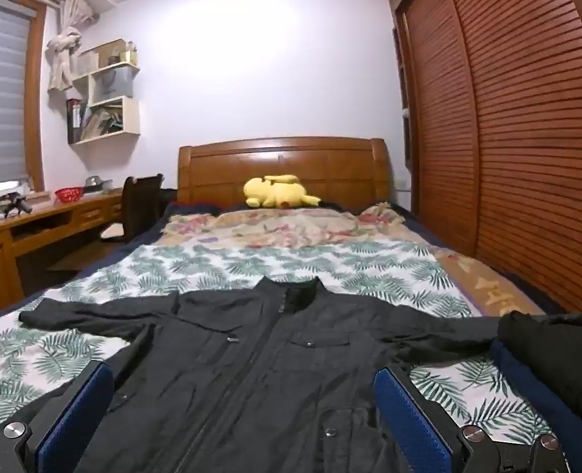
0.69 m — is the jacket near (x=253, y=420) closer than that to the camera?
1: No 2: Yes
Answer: 2: Yes
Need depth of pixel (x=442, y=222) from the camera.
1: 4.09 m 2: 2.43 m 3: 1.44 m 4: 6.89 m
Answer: 3: 1.44 m
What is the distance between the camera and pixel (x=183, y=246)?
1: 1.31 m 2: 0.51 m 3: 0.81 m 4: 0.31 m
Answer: 1: 1.31 m
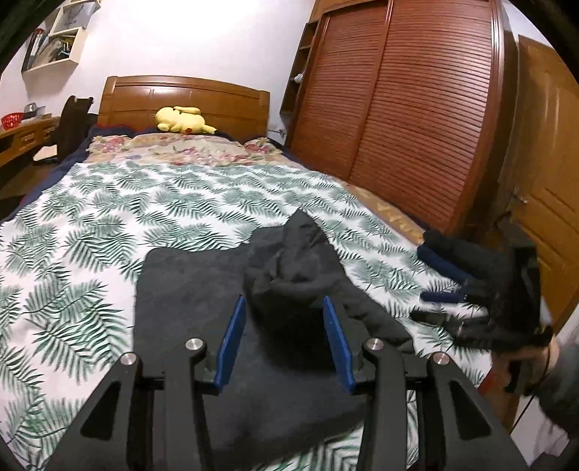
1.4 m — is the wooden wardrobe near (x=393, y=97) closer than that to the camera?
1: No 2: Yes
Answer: 2: Yes
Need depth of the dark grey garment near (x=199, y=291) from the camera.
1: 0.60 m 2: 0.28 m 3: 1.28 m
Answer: 2: 0.28 m
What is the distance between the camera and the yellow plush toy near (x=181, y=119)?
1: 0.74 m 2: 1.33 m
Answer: 2: 1.33 m
